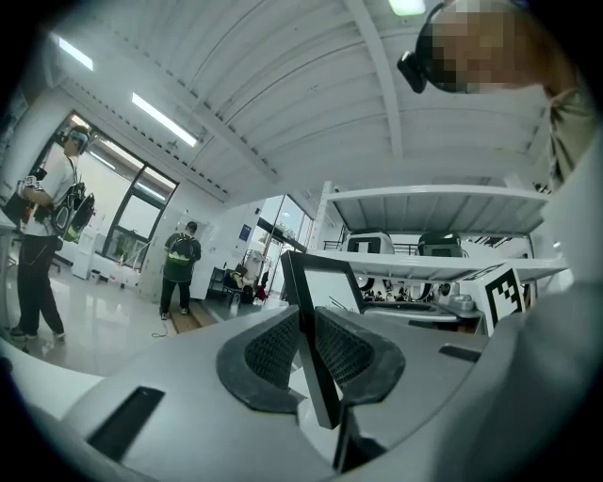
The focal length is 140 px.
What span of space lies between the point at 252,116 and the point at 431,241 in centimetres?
228.9

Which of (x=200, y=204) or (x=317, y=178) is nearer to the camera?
(x=317, y=178)

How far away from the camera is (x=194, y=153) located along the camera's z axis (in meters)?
2.187

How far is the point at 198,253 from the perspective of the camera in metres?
2.124

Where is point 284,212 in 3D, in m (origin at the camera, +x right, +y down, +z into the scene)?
(-0.954, -1.198, 6.104)

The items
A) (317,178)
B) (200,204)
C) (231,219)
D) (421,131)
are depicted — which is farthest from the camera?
(231,219)

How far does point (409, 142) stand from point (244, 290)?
475.3cm

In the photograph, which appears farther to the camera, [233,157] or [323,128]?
[233,157]

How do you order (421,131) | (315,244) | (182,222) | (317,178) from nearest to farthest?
1. (315,244)
2. (421,131)
3. (317,178)
4. (182,222)

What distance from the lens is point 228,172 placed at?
2.656 meters

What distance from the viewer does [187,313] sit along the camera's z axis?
1.965 meters

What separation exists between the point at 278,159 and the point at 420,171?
2.022 metres

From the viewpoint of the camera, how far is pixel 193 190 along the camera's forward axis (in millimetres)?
2841

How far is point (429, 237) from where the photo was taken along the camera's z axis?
808 mm

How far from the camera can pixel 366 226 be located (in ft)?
4.334

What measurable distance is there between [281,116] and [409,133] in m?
1.502

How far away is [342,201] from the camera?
41.59 inches

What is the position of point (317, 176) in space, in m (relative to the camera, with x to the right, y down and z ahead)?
(0.184, -0.975, 2.083)

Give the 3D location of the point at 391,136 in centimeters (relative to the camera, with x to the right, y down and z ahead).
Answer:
(87.3, -106.3, 113.8)

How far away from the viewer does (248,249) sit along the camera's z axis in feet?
14.396

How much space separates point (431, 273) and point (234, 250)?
4.205 meters

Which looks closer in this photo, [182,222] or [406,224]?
[406,224]

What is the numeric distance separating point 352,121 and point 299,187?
126.8 centimetres
